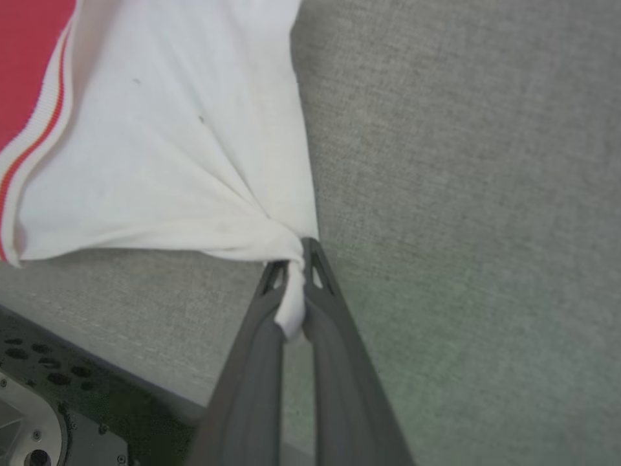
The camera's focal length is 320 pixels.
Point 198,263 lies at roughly 13.5 centimetres from the camera.
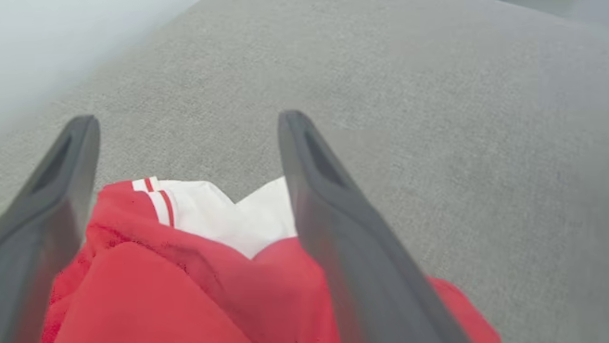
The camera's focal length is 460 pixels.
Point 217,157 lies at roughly 34.5 centimetres from the camera.
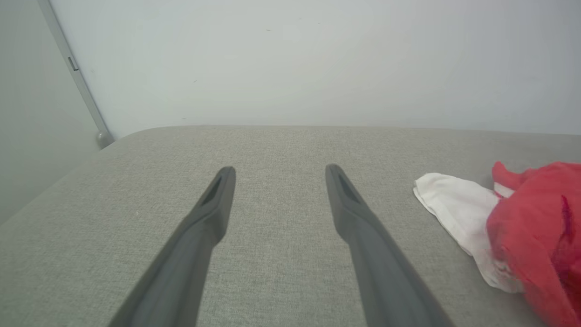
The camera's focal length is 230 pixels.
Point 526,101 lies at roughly 55.8 centimetres from the camera.
